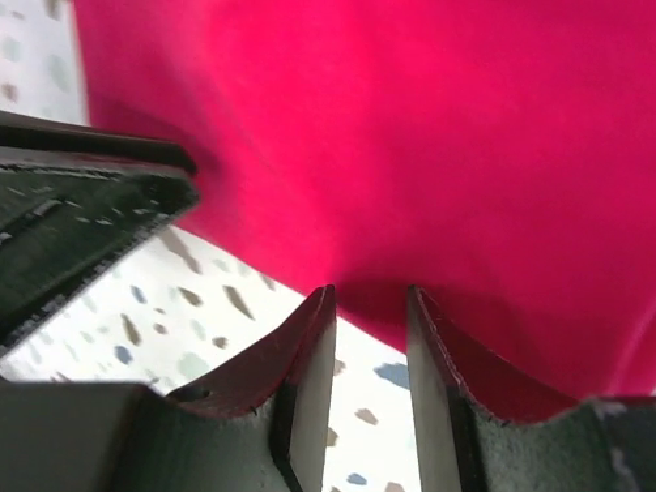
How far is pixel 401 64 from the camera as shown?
0.407 feet

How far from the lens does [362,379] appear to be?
0.654ft

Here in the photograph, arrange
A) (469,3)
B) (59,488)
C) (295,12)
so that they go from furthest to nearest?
(295,12)
(469,3)
(59,488)

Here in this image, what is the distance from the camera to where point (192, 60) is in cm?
16.1

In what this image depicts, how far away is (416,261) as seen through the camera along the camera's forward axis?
0.147 m

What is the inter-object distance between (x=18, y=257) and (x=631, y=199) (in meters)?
0.160

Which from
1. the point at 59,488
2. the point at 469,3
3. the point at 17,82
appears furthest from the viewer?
the point at 17,82

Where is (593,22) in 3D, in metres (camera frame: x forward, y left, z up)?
(0.099, -0.054, 0.046)

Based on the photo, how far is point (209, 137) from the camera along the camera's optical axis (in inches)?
6.93

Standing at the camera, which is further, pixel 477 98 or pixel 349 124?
pixel 349 124

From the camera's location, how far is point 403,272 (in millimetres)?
151

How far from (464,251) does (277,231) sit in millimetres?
65

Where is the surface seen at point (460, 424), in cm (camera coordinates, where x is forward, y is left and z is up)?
(6.6, -1.7, -2.3)

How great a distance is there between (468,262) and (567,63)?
5.7 cm

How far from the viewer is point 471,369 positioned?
0.283 feet

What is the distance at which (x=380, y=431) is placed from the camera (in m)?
0.205

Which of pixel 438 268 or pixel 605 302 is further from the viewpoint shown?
pixel 438 268

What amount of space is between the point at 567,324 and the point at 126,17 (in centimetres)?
16.8

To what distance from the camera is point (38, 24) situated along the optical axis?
22.7cm

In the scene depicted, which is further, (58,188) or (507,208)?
(58,188)

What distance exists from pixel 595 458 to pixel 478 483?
0.023 metres

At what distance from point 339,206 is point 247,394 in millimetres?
85

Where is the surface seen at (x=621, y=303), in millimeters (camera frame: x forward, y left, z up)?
(119, -72, -14)
